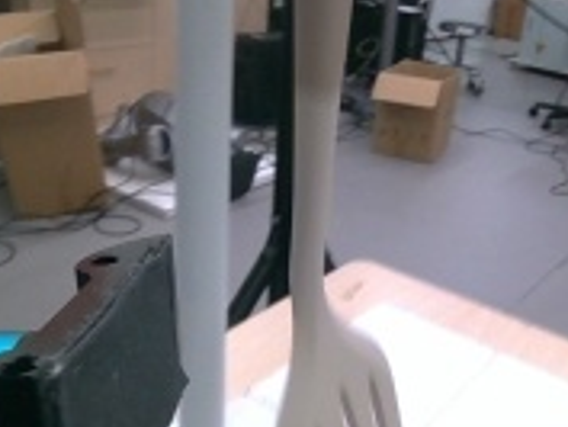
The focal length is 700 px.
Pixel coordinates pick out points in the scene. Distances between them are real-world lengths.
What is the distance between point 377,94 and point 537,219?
895mm

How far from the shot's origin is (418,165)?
3.08 meters

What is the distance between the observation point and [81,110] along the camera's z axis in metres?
2.22

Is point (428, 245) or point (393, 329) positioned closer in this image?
point (393, 329)

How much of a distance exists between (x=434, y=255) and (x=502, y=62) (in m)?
3.54

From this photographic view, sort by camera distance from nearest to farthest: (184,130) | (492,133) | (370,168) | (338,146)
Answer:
(184,130)
(370,168)
(338,146)
(492,133)

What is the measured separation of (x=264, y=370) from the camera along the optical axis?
58.1 cm

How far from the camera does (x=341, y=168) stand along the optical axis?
2.97 meters

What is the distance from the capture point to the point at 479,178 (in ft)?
9.82

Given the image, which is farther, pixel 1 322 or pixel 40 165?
pixel 40 165

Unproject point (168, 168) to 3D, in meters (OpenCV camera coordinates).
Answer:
(-0.413, -0.161, 2.615)

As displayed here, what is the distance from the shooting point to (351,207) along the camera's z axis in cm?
258.9

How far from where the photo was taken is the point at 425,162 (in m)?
3.09

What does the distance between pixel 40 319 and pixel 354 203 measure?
1.25m

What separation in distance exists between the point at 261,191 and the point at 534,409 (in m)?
2.12

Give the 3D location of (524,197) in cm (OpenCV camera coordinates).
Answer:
(100.1, -6.8, 281.2)

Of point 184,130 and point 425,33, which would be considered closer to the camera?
point 184,130

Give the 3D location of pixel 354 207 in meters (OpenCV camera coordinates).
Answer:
(0.269, -0.023, 2.593)

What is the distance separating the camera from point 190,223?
0.820 feet

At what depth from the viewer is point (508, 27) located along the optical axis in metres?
5.10

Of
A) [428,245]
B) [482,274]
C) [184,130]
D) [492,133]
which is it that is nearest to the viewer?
[184,130]

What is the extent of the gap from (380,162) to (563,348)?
8.064ft

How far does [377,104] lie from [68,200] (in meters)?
1.40
